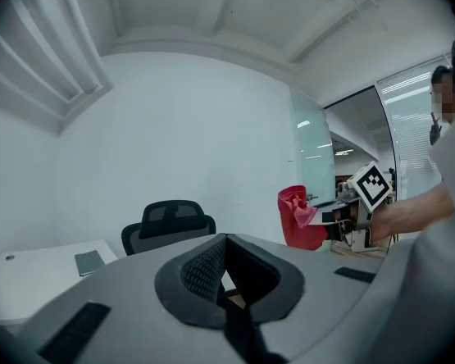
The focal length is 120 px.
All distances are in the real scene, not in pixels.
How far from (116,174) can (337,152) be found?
2.948 metres

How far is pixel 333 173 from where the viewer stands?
1.581 meters

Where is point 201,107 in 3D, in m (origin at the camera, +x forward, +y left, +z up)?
(0.974, 0.233, 0.659)

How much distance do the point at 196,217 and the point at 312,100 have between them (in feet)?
7.579

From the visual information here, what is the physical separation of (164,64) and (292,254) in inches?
61.46

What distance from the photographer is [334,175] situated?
1595mm

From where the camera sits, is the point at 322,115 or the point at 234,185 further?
the point at 322,115

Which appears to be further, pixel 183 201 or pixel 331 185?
pixel 331 185

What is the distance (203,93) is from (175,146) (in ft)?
1.894

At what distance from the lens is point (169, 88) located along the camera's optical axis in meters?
0.867

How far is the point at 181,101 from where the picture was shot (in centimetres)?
91.2

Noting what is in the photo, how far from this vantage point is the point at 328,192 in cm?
153.0

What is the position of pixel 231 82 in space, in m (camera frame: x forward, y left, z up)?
(1.081, -0.048, 1.057)

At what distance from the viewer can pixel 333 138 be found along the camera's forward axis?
1667 millimetres

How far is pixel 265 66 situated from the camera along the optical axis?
140.9cm

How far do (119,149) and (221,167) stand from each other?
2.777 feet

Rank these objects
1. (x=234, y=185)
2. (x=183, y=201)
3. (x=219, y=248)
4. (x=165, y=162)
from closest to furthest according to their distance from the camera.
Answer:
(x=219, y=248), (x=183, y=201), (x=165, y=162), (x=234, y=185)

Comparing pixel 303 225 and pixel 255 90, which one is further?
pixel 255 90

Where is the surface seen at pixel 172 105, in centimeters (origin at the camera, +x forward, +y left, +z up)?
(88.6, 46.9, 65.0)

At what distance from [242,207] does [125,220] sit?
3.188ft

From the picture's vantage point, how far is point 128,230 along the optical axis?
0.508 metres

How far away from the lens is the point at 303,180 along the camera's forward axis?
1.375m

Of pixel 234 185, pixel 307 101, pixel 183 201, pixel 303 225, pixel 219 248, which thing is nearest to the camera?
pixel 219 248
